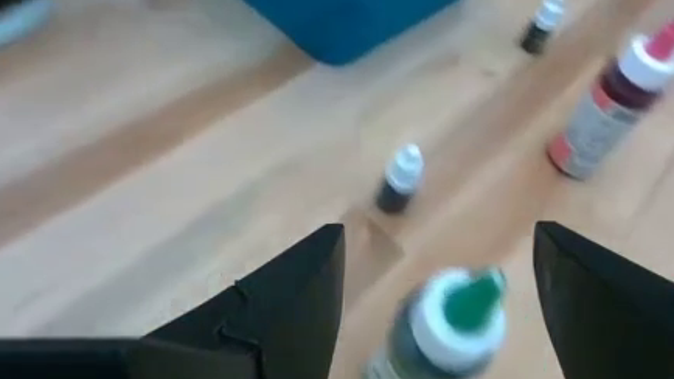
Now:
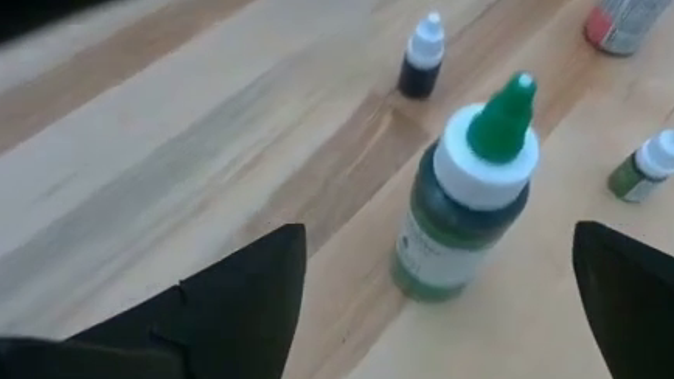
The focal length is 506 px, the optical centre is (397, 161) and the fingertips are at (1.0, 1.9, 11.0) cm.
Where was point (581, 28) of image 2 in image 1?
[545, 148]
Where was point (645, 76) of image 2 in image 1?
[599, 200]
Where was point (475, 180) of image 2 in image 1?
[445, 346]
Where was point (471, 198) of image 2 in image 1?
[440, 360]
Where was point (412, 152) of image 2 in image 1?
[386, 269]
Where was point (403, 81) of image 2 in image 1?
[381, 199]
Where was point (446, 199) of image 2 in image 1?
[418, 352]
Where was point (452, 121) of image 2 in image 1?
[431, 288]
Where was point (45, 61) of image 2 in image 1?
[35, 160]
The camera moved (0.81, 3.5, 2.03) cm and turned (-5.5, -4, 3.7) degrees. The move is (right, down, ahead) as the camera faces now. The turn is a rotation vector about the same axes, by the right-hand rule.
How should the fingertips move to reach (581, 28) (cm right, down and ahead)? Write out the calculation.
In image 1: (545, 148)
Lens distortion: small
With the camera's turn undone = (545, 148) rotated by (5.5, 4, -3.7) degrees = (583, 87)
Parallax in y = 87 - 28 = 59 px
Pixels from centre = 87 - 161 = -74 px
Depth = (focal length * move down - pixels from centre * move ahead) / parallax = (506 * 3.5 - (-74) * 2.03) / 59 = (1771 - (-150.22)) / 59 = 1921.22 / 59 = 32.6 cm
Right of the camera = (x - centre x) * depth / focal length = (581 - 397) * 32.6 / 506 = 11.9 cm
Down from the camera = (y - centre y) * depth / focal length = (28 - 161) * 32.6 / 506 = -8.6 cm
Offset = (right, down, depth) - fingertips = (11.9, -8.6, 32.6) - (1.0, 1.9, 11.0) = (10.9, -10.5, 21.6) cm
If I closed now, would that point be between the fingertips? no
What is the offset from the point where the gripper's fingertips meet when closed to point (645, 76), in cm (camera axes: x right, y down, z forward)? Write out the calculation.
In image 1: (599, 200)
Lens distortion: small
With the camera's turn undone = (599, 200) rotated by (5.5, 4, -3.7) degrees = (641, 137)
Parallax in y = 137 - 76 = 61 px
Pixels from centre = 137 - 161 = -24 px
Depth = (focal length * move down - pixels from centre * move ahead) / parallax = (506 * 3.5 - (-24) * 2.03) / 61 = (1771 - (-48.72)) / 61 = 1819.72 / 61 = 29.8 cm
Right of the camera = (x - centre x) * depth / focal length = (645 - 397) * 29.8 / 506 = 14.6 cm
Down from the camera = (y - centre y) * depth / focal length = (76 - 161) * 29.8 / 506 = -5.0 cm
Offset = (right, down, depth) - fingertips = (14.6, -5.0, 29.8) - (1.0, 1.9, 11.0) = (13.6, -6.9, 18.8) cm
If I closed now, would that point be between the fingertips? no
